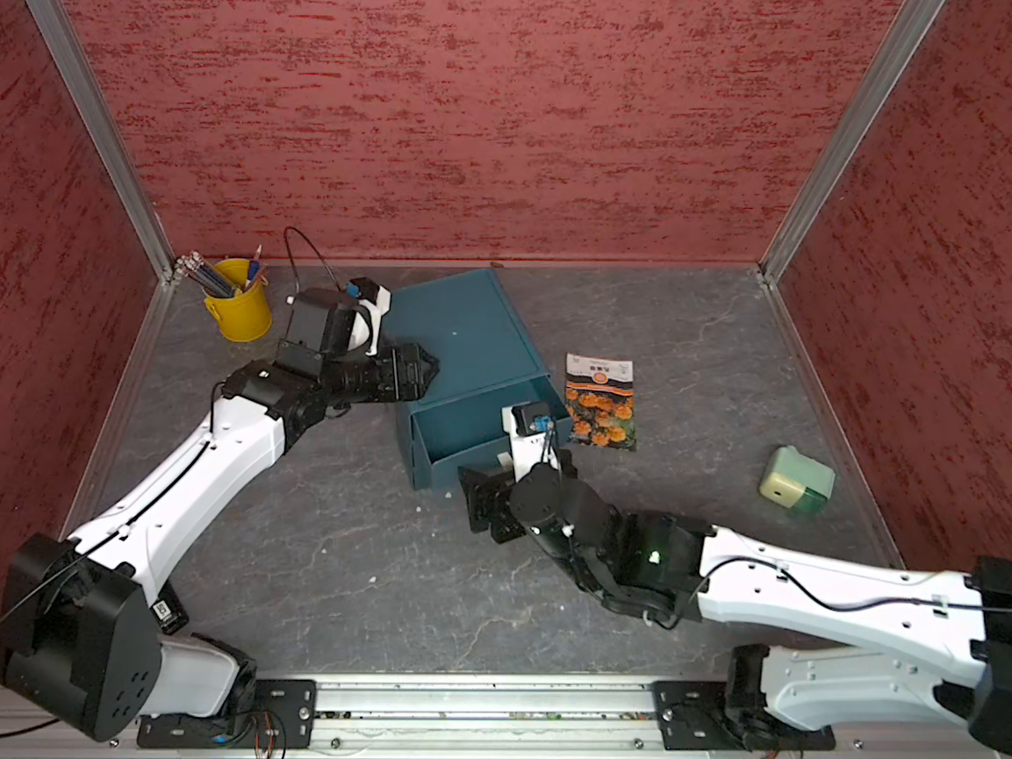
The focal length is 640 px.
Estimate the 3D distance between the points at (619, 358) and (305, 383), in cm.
66.6
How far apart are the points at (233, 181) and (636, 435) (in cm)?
80.9
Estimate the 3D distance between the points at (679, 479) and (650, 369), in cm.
20.4
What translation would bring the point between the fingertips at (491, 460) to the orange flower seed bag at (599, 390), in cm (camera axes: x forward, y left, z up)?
30.0, -20.3, 5.1
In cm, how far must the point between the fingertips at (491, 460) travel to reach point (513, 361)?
13.6
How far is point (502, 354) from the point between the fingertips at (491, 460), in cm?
13.9
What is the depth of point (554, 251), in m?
1.253
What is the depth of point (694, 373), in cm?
108.4
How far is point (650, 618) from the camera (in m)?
0.522
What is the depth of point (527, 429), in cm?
63.8
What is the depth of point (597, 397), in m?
1.042
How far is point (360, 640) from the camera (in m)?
0.813
